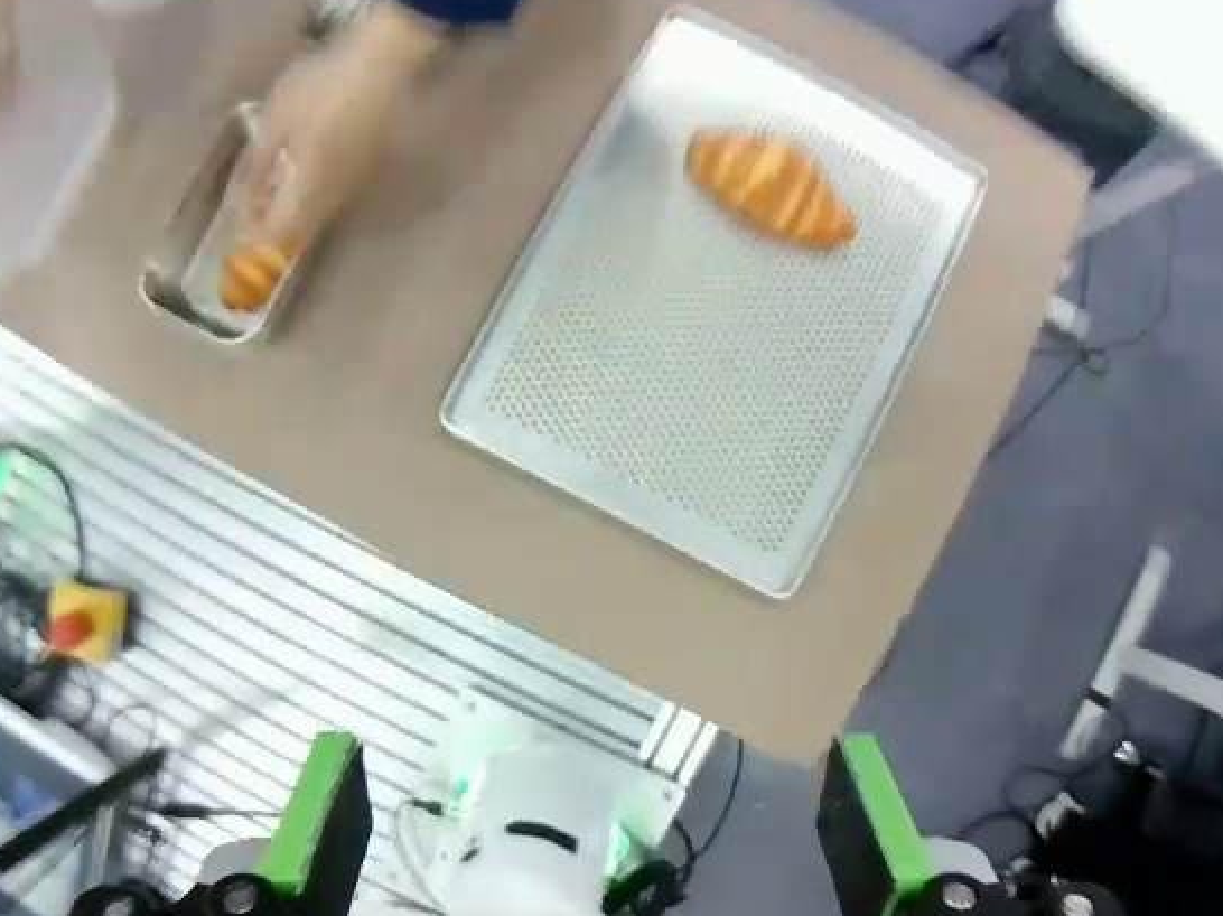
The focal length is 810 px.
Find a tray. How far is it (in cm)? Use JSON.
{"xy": [639, 397], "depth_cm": 61.6}
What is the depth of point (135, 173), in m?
0.61
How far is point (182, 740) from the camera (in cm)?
78.0
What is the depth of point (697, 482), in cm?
61.9
